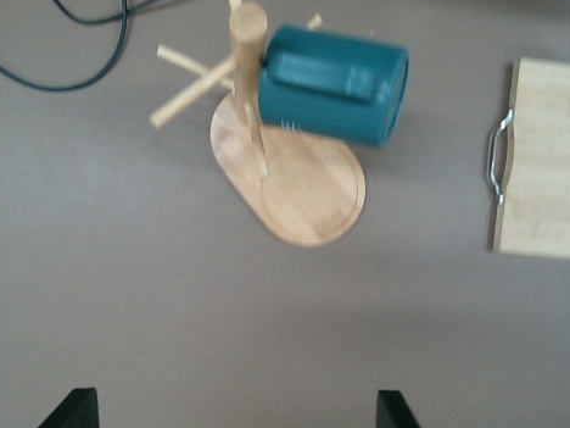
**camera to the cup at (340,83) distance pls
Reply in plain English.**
It's 324 millimetres away.

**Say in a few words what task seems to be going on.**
Hanging a mug or taking it off

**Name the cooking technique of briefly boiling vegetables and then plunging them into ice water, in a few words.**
Blanching

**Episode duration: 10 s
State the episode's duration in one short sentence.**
The episode lasts 10 seconds.

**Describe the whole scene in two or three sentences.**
A teal mug hangs from a wooden stand with several pegs and a rounded base, on a plain grey surface. A pale wooden board with a metal handle is partly visible at the right, and a dark cable curves through the upper left. Two dark gripper tips show at the bottom edge.

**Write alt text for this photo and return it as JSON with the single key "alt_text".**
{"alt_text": "A gripper's view of a teal mug on a wooden peg stand, with a wooden board and a dark cable nearby on a grey surface."}

